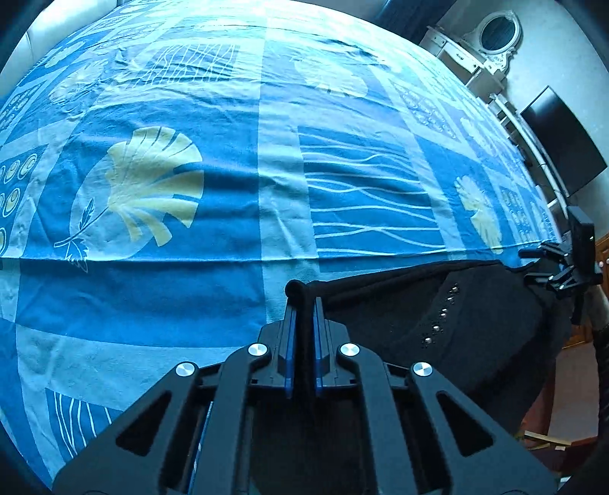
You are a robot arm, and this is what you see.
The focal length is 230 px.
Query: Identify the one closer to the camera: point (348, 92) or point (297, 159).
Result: That's point (297, 159).
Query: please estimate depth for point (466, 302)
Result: Its depth is about 184 millimetres.
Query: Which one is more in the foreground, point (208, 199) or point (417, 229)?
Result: Point (208, 199) is nearer.
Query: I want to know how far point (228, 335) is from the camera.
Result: The camera is 132 millimetres from point (228, 335).
